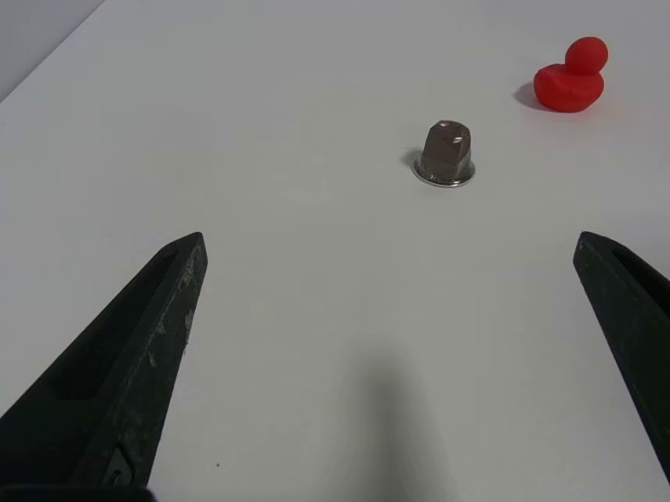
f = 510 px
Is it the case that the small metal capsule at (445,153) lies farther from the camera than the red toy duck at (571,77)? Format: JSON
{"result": false}
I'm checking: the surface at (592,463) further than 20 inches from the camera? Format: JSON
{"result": false}
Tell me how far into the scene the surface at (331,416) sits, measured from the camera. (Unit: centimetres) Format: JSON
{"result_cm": 22.7}
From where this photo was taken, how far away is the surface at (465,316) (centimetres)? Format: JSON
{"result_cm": 26.3}
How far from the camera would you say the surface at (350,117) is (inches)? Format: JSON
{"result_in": 15.7}
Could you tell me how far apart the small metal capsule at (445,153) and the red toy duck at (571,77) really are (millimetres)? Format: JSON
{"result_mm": 148}
